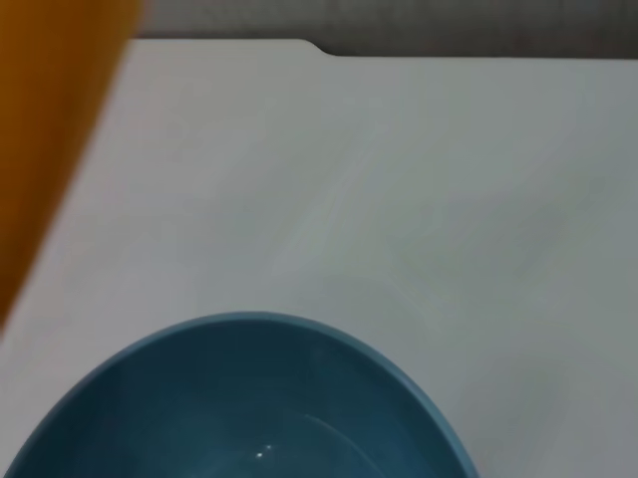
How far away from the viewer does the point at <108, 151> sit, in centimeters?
54.1 centimeters
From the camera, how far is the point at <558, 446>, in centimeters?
26.4 centimeters
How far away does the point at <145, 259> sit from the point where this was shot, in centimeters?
43.5 centimeters
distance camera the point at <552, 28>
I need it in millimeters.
453 millimeters
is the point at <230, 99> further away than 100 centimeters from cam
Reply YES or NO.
NO
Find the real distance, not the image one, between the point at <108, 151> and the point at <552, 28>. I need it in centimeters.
38.1 centimeters
